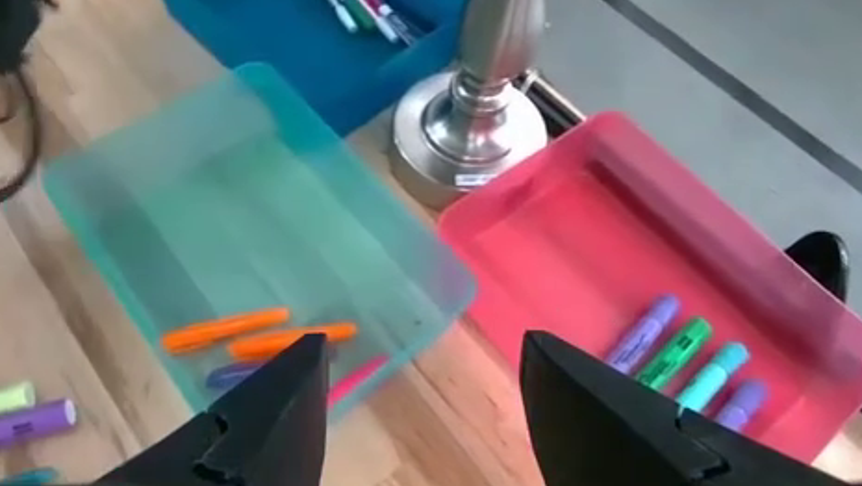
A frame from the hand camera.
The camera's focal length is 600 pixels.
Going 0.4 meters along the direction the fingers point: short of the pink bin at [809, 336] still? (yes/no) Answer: no
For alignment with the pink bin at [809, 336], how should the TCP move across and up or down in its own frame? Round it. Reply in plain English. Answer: To center the pink bin at [809, 336] on the tool axis, the gripper moves 30 centimeters to the right and 15 centimeters down.
